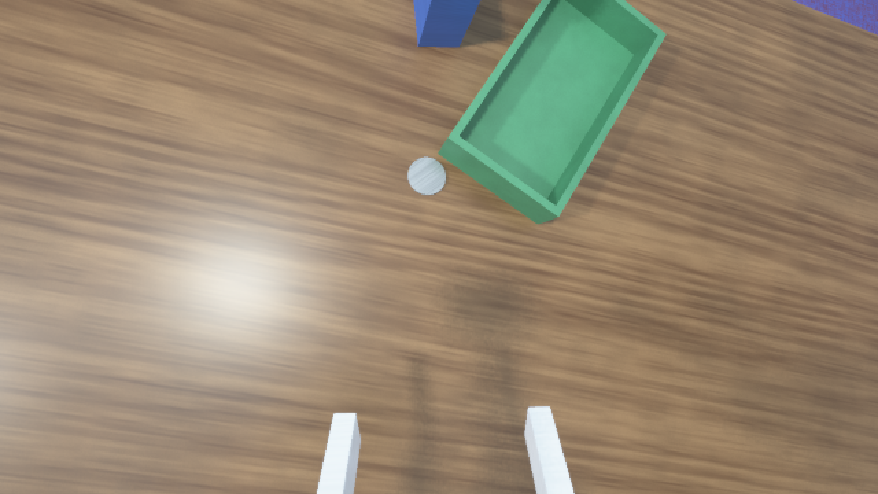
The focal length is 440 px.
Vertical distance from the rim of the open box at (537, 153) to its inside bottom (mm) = 26
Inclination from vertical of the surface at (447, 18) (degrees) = 0
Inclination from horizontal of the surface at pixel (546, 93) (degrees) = 0
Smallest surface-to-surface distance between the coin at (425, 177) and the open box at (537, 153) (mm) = 5
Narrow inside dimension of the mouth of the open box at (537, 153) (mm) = 75
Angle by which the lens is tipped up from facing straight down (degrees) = 13
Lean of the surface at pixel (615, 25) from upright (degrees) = 0
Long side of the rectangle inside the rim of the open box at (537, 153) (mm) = 149
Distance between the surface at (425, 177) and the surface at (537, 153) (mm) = 81
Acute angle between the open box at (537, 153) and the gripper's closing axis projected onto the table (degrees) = 55
